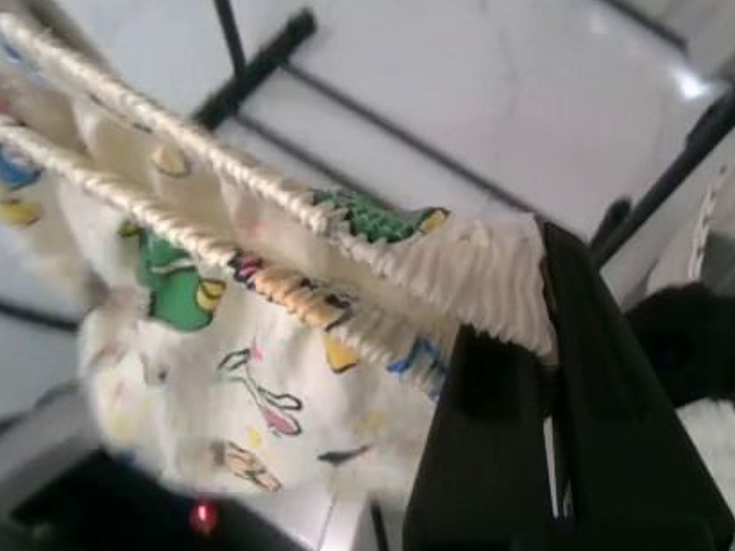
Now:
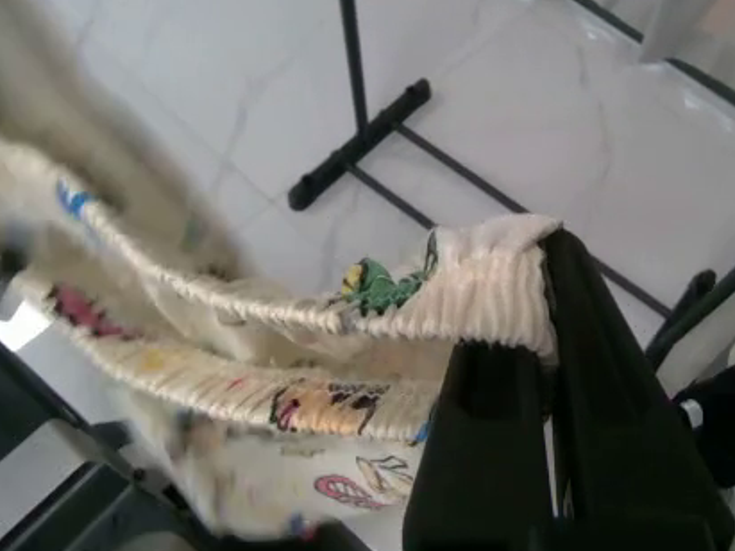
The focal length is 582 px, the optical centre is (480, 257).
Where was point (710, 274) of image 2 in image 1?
[626, 201]
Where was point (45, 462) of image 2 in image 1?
out of view
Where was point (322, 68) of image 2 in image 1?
[188, 1]
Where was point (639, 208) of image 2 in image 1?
[550, 138]
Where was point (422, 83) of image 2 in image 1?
[305, 12]
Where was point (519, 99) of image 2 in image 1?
[416, 27]
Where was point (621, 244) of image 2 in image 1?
[534, 177]
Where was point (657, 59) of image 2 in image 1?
out of view
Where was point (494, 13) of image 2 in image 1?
out of view
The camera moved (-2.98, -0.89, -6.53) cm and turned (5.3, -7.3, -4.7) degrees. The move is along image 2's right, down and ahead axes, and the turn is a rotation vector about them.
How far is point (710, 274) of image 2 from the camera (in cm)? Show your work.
In image 1: (626, 201)
Lens distortion: small
With the camera's turn undone = (626, 201) rotated by (-5.3, 7.3, 4.7) degrees = (709, 270)
Disparity in y = 270 - 274 = -4 px, too small to triangulate
Depth ≈ 113.1 cm
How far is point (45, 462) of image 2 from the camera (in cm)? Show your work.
In image 1: out of view, so can't triangulate
Depth ≈ 45.3 cm
